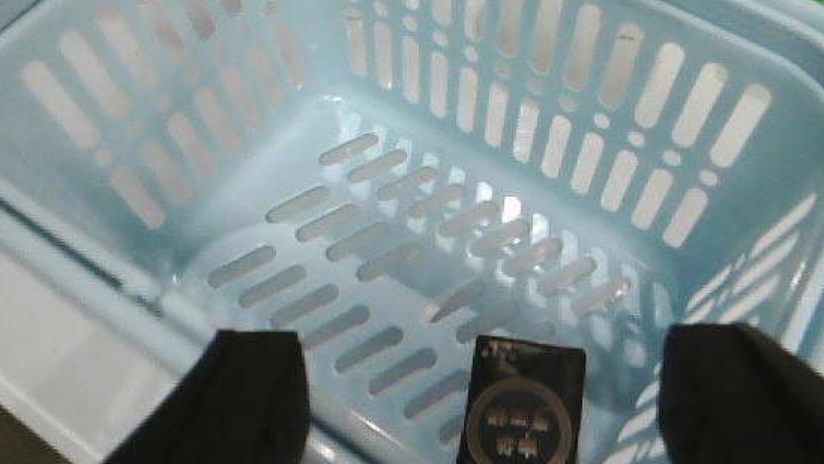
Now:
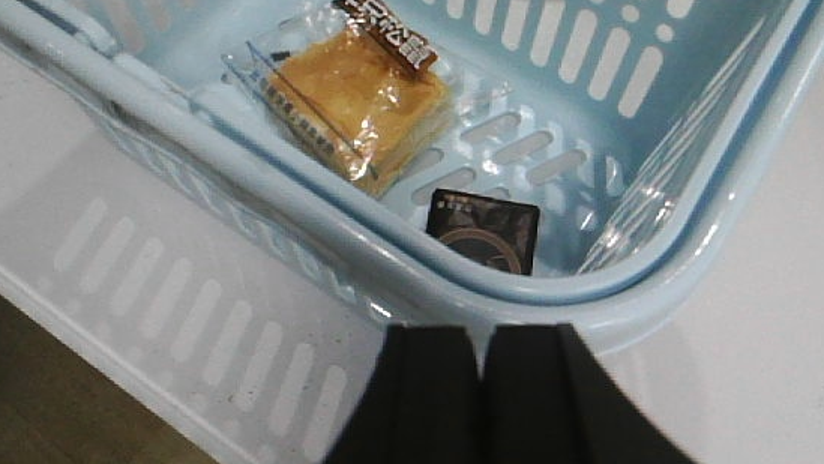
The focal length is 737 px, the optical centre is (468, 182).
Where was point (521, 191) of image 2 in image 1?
[567, 325]
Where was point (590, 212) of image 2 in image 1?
[639, 346]
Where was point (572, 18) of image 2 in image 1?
[612, 156]
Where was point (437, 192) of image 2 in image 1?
[481, 339]
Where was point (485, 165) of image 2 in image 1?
[529, 298]
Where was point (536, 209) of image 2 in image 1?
[582, 353]
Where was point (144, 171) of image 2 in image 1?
hidden
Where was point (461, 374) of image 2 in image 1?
on the gripper
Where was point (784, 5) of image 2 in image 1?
out of view
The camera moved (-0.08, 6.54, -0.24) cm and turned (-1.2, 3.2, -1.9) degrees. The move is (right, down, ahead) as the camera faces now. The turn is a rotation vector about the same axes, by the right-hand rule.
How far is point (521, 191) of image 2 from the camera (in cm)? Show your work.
Match in image 1: (567, 325)
Lens distortion: small
Without the rotation = (567, 325) rotated by (1.2, -3.2, 1.9) degrees = (521, 311)
Parallax in y = 311 - 191 = 120 px
Pixels from centre = 311 - 182 = 129 px
Depth = (focal length * move down - pixels from centre * move ahead) / parallax = (737 * 6.54 - 129 * (-0.24)) / 120 = (4819.98 - (-30.96)) / 120 = 4850.94 / 120 = 40.4 cm
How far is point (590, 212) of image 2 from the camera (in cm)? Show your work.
Match in image 1: (639, 346)
Lens distortion: small
Without the rotation = (639, 346) rotated by (1.2, -3.2, 1.9) degrees = (590, 333)
Parallax in y = 333 - 212 = 121 px
Pixels from centre = 333 - 182 = 151 px
Depth = (focal length * move down - pixels from centre * move ahead) / parallax = (737 * 6.54 - 151 * (-0.24)) / 121 = (4819.98 - (-36.24)) / 121 = 4856.22 / 121 = 40.1 cm
